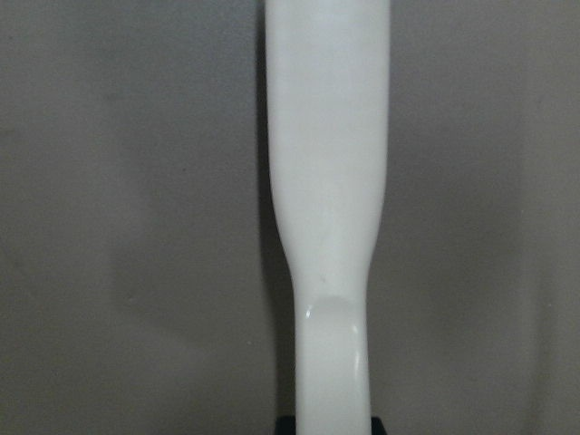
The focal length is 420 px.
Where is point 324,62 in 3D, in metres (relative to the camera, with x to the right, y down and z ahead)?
(0.011, -0.049, 0.135)

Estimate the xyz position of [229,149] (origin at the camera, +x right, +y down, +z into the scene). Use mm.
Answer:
(-28, -30, 189)

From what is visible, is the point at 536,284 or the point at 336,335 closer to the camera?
the point at 336,335

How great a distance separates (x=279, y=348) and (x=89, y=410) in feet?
0.309

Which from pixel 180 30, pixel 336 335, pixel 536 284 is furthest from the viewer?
pixel 536 284

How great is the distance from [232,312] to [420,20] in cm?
16.0

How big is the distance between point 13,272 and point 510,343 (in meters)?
0.238

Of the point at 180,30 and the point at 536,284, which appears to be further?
the point at 536,284

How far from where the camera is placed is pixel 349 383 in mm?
134

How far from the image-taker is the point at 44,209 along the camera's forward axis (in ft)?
0.615

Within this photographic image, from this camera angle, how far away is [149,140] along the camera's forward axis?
0.614 feet

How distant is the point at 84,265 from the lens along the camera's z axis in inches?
7.52

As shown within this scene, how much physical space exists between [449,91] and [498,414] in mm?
162

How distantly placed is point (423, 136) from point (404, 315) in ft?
0.282

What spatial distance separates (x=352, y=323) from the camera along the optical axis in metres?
0.137

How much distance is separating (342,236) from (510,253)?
11.2cm

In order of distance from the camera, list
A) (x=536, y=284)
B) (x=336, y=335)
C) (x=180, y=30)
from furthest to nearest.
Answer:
(x=536, y=284)
(x=180, y=30)
(x=336, y=335)

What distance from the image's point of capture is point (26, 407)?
0.195 metres

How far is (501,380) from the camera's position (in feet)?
0.685

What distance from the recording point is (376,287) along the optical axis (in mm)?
200

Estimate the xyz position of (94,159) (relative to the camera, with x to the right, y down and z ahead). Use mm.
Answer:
(-87, -25, 187)

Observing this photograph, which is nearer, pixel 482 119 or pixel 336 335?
pixel 336 335

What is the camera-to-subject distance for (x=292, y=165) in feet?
0.458
